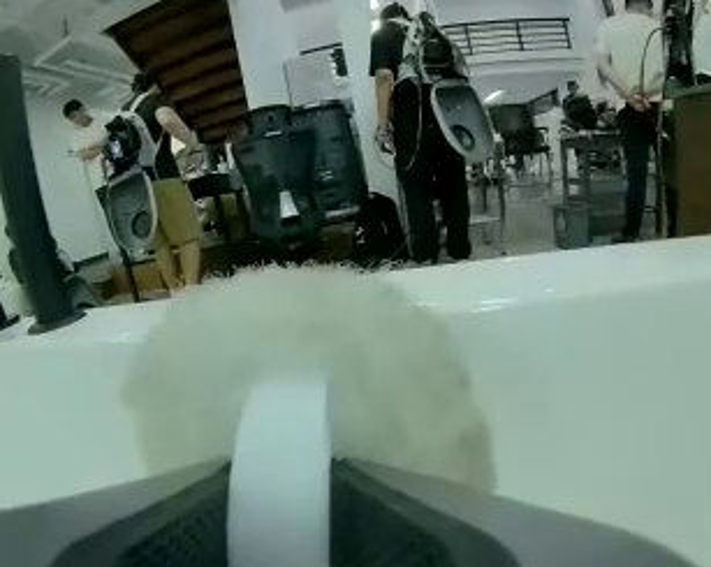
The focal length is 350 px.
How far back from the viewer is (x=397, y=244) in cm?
241.7

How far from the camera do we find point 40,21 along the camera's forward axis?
190.4cm

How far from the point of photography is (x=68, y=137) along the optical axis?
3186 millimetres

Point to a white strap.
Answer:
[276,538]

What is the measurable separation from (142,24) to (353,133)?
94.70 inches

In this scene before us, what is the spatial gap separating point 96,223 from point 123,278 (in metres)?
1.552

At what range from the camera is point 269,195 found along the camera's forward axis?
199.0 cm

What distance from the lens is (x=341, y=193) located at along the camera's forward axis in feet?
9.165

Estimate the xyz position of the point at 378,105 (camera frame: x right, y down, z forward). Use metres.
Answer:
(0.142, -0.946, 1.753)

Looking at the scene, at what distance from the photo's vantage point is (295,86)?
3681 mm

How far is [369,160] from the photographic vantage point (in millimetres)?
2467

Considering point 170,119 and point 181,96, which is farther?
point 181,96

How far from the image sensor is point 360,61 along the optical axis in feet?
7.336

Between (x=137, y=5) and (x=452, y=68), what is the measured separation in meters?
2.731

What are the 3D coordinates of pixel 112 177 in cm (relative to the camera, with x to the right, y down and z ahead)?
(-137.0, -62.1, 164.8)

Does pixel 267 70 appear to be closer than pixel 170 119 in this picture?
No

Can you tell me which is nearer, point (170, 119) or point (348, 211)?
point (170, 119)

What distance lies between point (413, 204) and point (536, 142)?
8.384 feet
